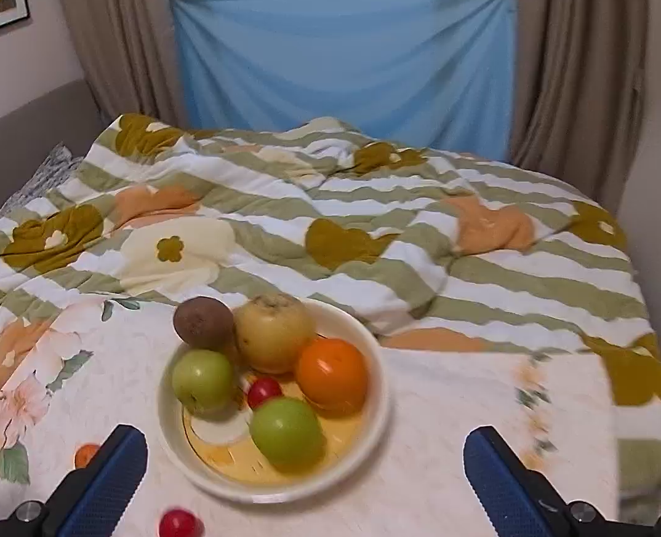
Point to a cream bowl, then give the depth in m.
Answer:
(380, 396), 0.285 m

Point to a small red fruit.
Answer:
(264, 391)

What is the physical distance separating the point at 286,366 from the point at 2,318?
2.831ft

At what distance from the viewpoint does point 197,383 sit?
0.277 meters

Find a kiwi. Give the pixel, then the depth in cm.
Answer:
(202,322), 28.9 cm

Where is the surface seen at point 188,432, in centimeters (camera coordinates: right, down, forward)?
(-12.1, 13.8, 28.4)

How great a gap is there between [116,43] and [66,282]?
1.063m

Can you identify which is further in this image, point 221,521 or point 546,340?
point 546,340

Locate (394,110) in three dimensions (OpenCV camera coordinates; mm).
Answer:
(253, -618, 1366)

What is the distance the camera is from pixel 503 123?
1.281 metres

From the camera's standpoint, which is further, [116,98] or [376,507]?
[116,98]

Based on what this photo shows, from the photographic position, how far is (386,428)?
29.3 cm

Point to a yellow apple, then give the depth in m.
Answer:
(275, 331), 0.303 m

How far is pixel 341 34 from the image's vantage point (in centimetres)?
122.4

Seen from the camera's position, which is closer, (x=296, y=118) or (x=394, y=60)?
(x=394, y=60)

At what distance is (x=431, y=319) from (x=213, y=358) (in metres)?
0.433

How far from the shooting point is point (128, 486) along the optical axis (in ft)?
0.264

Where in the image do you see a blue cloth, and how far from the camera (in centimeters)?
[340,63], 130.2 centimeters

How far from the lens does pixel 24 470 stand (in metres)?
0.242

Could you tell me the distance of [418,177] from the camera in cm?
99.5

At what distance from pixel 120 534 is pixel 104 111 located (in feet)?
5.602

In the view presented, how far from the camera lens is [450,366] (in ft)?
1.165
